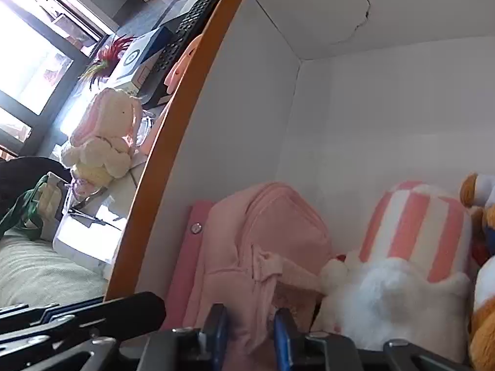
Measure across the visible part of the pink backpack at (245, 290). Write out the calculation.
True size ≈ 5.8 cm
Opposite edges: (193, 280), (315, 305)
Apparent size = sqrt((315 - 193)^2 + (305 - 280)^2) = 125 px
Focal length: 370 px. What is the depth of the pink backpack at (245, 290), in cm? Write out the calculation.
Depth = focal length * true size / apparent size = 370 * 5.8 / 125 = 17.2 cm
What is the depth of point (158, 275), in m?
0.183
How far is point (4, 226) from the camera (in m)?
0.735
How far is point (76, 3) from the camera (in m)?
1.981
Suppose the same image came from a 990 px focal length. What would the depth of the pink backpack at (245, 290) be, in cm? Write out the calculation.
Depth = focal length * true size / apparent size = 990 * 5.8 / 125 = 45.9 cm
